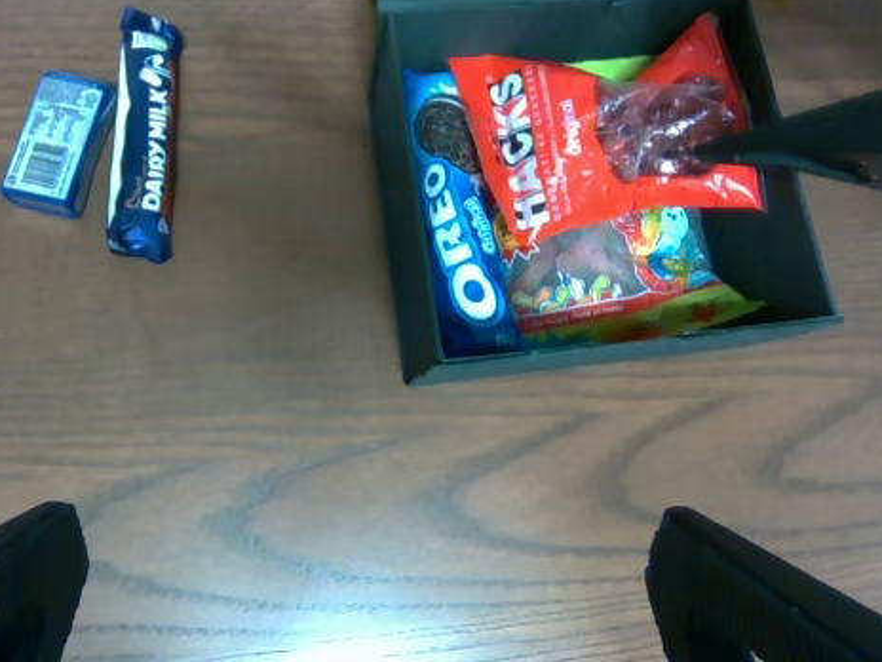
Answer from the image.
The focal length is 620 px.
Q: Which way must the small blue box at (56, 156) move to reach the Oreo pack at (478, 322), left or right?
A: right
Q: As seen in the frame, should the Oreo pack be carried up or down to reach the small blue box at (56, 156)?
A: up
